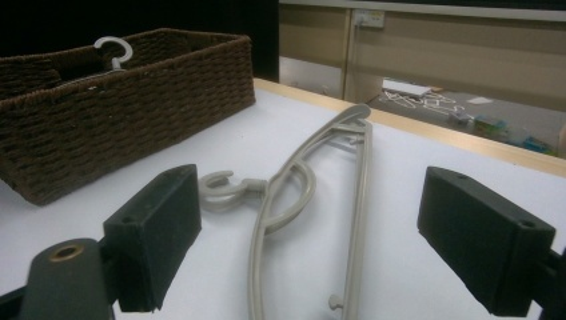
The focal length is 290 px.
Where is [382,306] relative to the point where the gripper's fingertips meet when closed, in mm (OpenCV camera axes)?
(70, 108, 114)

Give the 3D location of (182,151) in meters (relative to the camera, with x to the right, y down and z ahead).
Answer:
(-0.148, -0.013, 0.429)

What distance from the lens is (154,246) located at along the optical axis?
67mm

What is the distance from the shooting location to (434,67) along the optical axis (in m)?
1.499

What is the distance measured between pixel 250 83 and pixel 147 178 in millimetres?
261

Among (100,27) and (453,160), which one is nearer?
(453,160)

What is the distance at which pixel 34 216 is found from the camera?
12.65 inches

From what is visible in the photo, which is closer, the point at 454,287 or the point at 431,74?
the point at 454,287

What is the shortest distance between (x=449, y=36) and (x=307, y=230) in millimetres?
1494

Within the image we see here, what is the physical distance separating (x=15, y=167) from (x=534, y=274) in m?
0.418

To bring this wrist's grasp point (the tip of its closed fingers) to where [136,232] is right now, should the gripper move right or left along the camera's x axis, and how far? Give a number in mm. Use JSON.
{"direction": "left", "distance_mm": 40}

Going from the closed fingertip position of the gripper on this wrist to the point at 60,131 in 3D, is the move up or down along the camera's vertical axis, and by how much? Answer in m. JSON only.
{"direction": "up", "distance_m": 0.039}

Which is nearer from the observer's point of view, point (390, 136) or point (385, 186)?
point (385, 186)

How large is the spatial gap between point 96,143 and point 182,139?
120 mm

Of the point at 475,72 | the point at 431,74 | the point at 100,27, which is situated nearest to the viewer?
the point at 100,27

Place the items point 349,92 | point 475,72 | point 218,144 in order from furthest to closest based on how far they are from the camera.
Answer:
1. point 349,92
2. point 475,72
3. point 218,144

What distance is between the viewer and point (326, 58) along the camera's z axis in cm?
189.7

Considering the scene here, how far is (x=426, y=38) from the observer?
1.453 m

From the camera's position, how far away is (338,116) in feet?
1.409

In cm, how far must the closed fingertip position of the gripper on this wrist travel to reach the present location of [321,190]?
23.9

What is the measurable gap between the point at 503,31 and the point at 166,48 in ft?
4.557

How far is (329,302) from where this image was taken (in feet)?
0.687

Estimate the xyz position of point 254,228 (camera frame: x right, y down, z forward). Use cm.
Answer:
(-2.6, 6.4, 27.1)

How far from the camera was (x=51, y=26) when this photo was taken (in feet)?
2.308

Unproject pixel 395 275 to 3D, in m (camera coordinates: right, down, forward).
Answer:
(0.097, 0.099, 0.248)

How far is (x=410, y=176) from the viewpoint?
361 mm

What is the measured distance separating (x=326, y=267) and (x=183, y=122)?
0.309 metres
